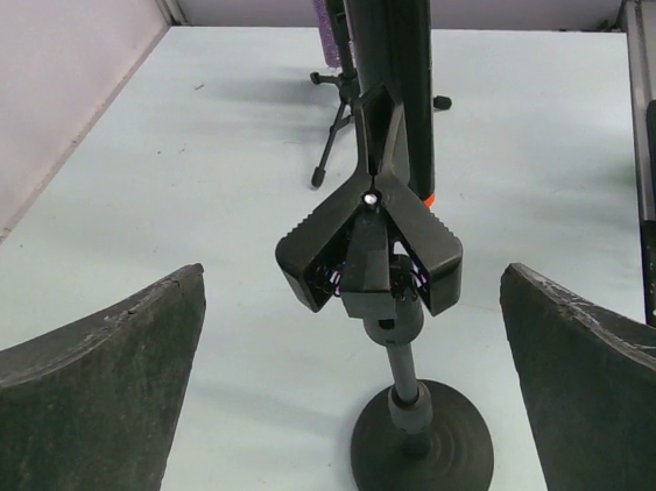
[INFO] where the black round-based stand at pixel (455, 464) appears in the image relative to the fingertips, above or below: below
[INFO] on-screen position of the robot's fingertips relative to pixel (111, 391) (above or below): above
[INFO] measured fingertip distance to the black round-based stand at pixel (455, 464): 29.5 cm
